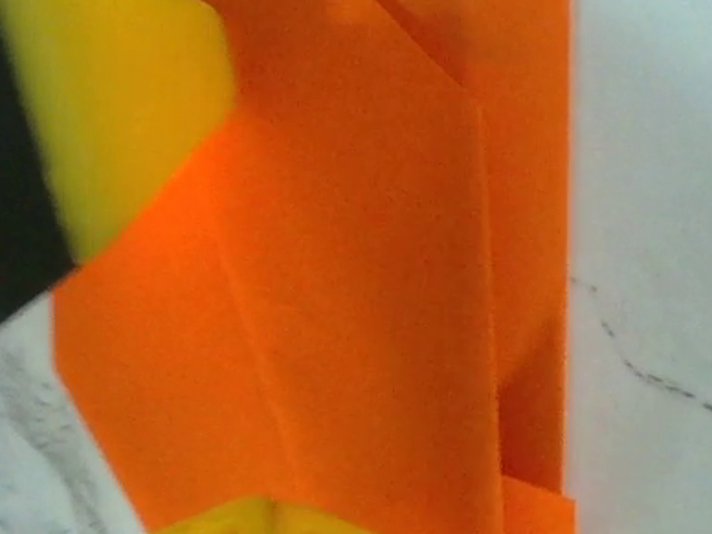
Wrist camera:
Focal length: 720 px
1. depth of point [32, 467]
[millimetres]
146 millimetres.
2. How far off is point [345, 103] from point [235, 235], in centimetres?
2.8 centimetres.
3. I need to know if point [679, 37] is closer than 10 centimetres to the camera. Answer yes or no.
Yes.
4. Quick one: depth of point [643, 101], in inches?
3.2 inches.
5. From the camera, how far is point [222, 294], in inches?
4.5 inches.
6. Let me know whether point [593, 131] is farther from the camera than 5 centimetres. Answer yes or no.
Yes.
